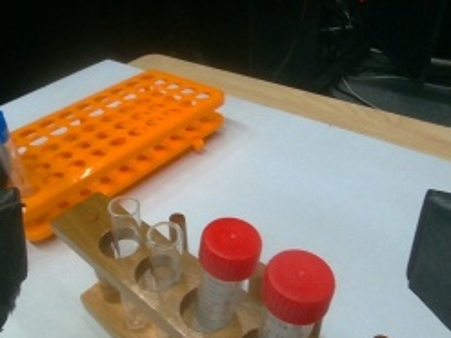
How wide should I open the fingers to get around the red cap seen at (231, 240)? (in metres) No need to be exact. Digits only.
0.02
